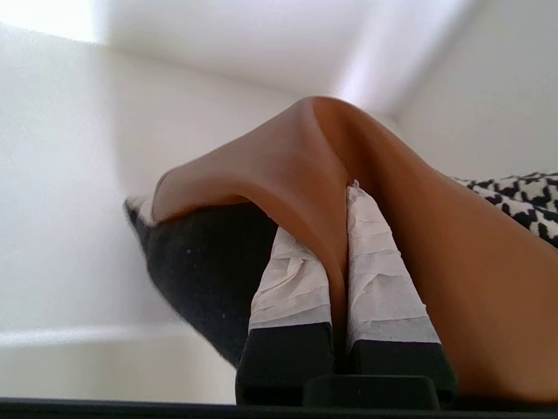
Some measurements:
**Question:** Quick check: how far is the point at (450,63) from the point at (239,34), in cm? Just the number.
**Answer:** 39.4

**Question:** Quick check: how far is the point at (551,102) from the point at (23,177), in cm? Just the number.
**Answer:** 69.3

**Question:** Quick check: how far is the point at (28,288) from the point at (390,35), in cm? Just the number.
**Answer:** 66.7

**Question:** How far is the point at (390,35) from me, looking through this camera, in cm? Just the number.
**Answer:** 67.6

**Question:** From the camera, how far is the point at (450,63), in cm? Just the number.
**Answer:** 69.7

**Question:** Am I right that the point at (476,126) is closer to the camera than the point at (28,288), or not? Return a boolean.
**Answer:** false

